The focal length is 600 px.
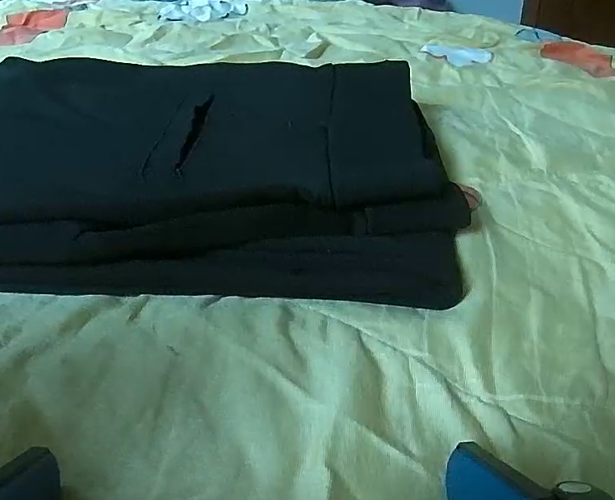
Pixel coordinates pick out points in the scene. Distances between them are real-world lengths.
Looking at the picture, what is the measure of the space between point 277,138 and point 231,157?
0.090 ft

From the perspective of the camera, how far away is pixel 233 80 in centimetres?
32.0

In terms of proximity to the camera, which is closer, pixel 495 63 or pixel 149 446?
pixel 149 446

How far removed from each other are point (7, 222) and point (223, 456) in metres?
0.124

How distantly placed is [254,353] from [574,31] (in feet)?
8.273

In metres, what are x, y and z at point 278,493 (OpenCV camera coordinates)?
(-0.007, 0.060, 0.141)

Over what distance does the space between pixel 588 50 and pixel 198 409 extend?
0.620 metres

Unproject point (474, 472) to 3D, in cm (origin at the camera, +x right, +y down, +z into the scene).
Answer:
(3.7, 4.7, 12.1)

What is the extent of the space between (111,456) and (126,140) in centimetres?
15.6

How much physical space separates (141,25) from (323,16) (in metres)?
0.191

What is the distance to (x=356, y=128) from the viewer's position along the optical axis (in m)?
0.271

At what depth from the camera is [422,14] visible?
2.150 feet

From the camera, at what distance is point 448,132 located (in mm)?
349

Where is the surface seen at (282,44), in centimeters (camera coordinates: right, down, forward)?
(-2.0, -17.9, 50.4)

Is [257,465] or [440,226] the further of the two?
[440,226]

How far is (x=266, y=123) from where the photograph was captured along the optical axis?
0.898 ft

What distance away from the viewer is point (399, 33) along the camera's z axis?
0.558 metres

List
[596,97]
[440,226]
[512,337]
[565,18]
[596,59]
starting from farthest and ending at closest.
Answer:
[565,18] > [596,59] > [596,97] > [440,226] > [512,337]

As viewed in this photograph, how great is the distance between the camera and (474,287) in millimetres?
219

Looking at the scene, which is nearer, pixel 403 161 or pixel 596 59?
pixel 403 161

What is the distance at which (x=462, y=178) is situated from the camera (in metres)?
0.298

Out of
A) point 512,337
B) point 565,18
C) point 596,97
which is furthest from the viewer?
point 565,18

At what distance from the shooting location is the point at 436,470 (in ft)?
0.489
